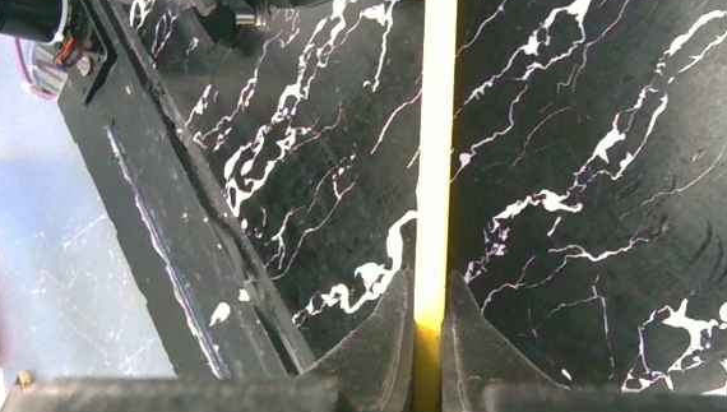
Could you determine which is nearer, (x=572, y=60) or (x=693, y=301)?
(x=693, y=301)

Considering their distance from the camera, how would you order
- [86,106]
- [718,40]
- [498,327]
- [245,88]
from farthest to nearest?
[86,106] > [245,88] > [498,327] > [718,40]

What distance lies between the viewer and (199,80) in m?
0.47

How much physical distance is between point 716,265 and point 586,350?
7.3 cm

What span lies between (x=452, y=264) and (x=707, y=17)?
175 mm

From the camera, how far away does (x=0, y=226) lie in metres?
0.76

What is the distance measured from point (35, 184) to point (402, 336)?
701 mm

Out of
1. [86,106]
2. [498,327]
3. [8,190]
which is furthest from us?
[8,190]

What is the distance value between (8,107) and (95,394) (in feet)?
2.69

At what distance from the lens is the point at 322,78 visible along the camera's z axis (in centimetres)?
37.7

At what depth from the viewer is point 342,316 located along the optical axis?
1.202ft

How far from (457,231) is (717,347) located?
0.461 ft

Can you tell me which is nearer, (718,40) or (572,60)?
(718,40)

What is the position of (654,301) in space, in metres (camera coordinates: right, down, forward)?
(0.133, 0.044, 0.236)

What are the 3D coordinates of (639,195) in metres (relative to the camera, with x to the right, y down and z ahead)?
(0.127, -0.005, 0.241)

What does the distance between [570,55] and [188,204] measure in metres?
0.34

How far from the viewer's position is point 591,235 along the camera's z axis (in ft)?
0.84

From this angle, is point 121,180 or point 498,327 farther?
point 121,180

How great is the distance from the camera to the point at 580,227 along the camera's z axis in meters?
0.26

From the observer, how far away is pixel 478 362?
83 millimetres

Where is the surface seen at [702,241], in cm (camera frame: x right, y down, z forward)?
(14.7, 1.6, 22.3)

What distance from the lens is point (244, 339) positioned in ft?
1.43

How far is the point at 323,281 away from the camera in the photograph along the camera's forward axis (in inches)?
14.84
